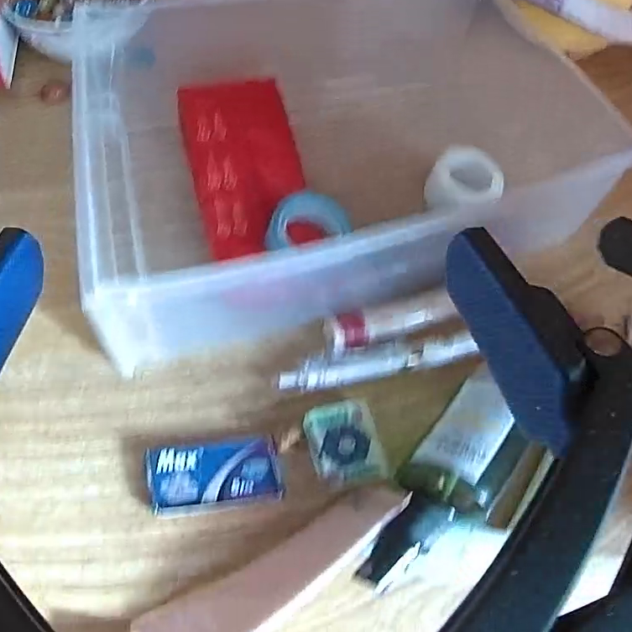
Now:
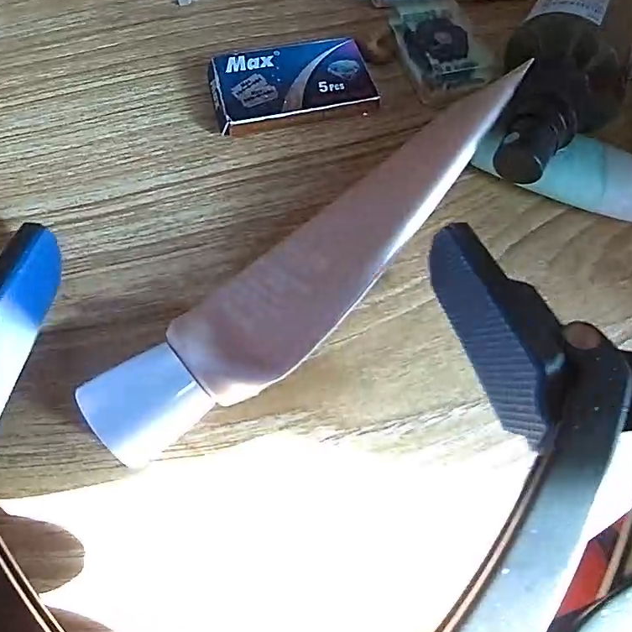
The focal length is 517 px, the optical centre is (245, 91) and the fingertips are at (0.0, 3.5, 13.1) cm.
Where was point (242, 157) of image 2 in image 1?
[168, 528]
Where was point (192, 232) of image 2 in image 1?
[128, 577]
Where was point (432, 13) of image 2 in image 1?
[344, 415]
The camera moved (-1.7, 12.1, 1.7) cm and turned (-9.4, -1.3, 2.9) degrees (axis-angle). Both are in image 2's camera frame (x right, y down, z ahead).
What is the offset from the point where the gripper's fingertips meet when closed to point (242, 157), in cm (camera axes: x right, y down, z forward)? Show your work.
In image 1: (168, 528)
Lens distortion: too large to triangulate
Depth: about 14.8 cm
Right of the camera = (x - centre x) * depth / focal length = (242 - 245) * 14.8 / 517 = -0.1 cm
Down from the camera = (y - centre y) * depth / focal length = (157 - 91) * 14.8 / 517 = 1.9 cm
From the fingertips = (right, down, depth) - fingertips = (-0.1, 1.9, 14.8) - (0.0, 3.5, 13.1) = (-0.1, -1.6, 1.7) cm
Between the fingers? no
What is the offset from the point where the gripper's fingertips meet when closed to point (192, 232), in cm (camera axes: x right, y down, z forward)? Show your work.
In image 1: (128, 577)
Lens distortion: too large to triangulate
Depth: about 13.3 cm
Right of the camera: about -1.4 cm
Down from the camera: about 3.8 cm
From the fingertips = (right, down, depth) - fingertips = (-1.4, 3.8, 13.3) - (0.0, 3.5, 13.1) = (-1.4, 0.3, 0.2) cm
Between the fingers? yes
